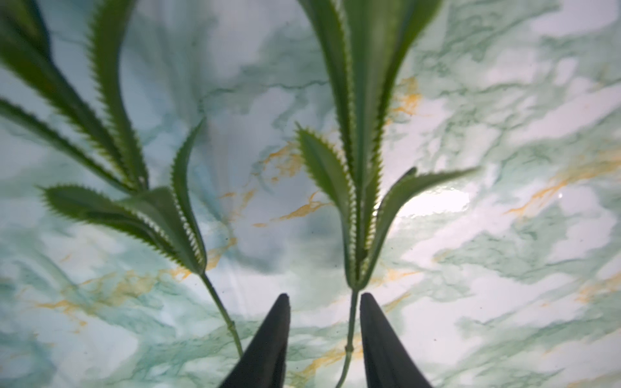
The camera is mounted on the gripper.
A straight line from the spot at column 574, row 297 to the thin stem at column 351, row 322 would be 132 millimeters long.
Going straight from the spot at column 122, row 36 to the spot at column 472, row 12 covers 109 millimeters.
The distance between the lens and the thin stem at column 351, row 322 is 125 millimeters.
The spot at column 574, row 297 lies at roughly 127 millimeters from the camera.
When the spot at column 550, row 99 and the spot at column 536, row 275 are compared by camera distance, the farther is the spot at column 536, row 275.
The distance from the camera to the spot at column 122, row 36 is 65 millimeters.
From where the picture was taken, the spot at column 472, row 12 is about 69 millimeters away.
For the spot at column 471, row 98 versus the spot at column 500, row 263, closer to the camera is the spot at column 471, row 98.
